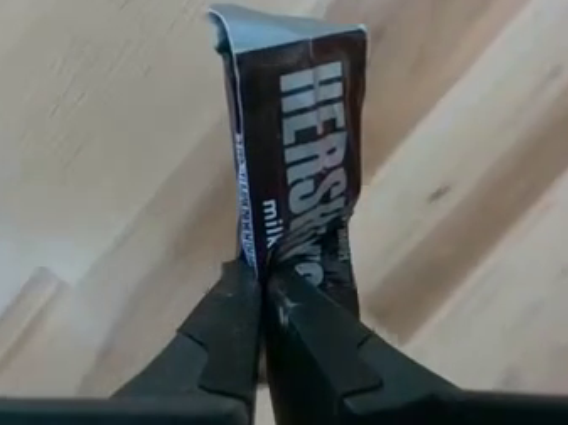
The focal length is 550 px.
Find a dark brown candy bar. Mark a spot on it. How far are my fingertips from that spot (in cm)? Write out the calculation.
Where the fingertips would meet: pixel (263, 292), depth ≈ 11.0 cm
Dark brown candy bar: pixel (294, 56), depth ≈ 8.8 cm
Forward = object depth - fingertip depth = 8.8 - 11.0 = -2.2 cm
Right of the fingertips ≈ 0.3 cm
Down from the fingertips ≈ -4.2 cm
Straight-line distance = sqrt(forward^2 + right^2 + down^2) = sqrt((-2.2)^2 + 0.3^2 + (-4.2)^2) = 4.8 cm
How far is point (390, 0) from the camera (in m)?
0.144
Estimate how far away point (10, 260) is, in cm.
15.1
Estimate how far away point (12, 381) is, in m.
0.158
